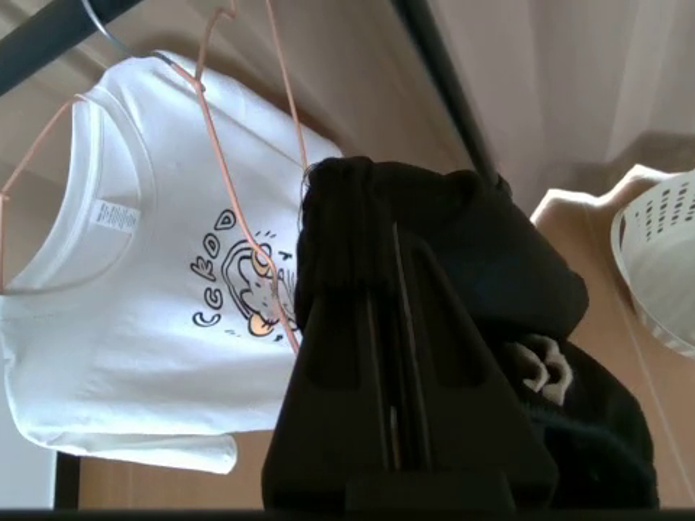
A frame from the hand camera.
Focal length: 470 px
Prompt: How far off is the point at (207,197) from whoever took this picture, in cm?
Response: Approximately 60.4 centimetres.

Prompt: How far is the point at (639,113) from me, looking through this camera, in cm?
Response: The camera is 95.9 centimetres from the point at (639,113).

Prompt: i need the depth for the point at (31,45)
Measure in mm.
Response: Estimated at 261 millimetres.

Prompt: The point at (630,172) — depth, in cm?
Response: Close to 123.0 centimetres.

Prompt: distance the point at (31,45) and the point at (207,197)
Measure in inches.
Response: About 13.6 inches, straight-line.

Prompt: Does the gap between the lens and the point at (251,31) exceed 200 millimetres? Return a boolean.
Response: true

